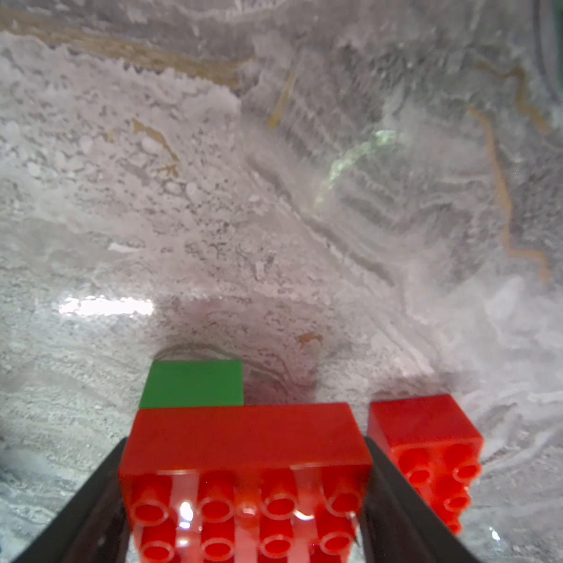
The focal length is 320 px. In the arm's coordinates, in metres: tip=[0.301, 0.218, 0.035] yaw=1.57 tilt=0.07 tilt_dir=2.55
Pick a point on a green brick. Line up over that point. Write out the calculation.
Green brick: pixel (191, 390)
Where the gripper would land: (244, 456)
Offset right in the picture ≈ -0.017 m
Offset up in the picture ≈ 0.012 m
Picture right, in the arm's axes = (cos(yaw), sin(yaw)) = (cos(1.57), sin(1.57)) = (0.001, 1.000)
Picture up, in the arm's axes = (-sin(yaw), cos(yaw)) = (-1.000, 0.001)
Move = offset right × picture right + offset up × picture up = -0.017 × (0.001, 1.000) + 0.012 × (-1.000, 0.001) = (-0.012, -0.017) m
Goal = tip + move = (0.301, 0.218) + (-0.012, -0.017) = (0.289, 0.201) m
Length of the move = √((-0.012)² + (-0.017)²) = 0.021 m
Lined up already (within 0.02 m)? 0.021 ≥ 0.02, so no
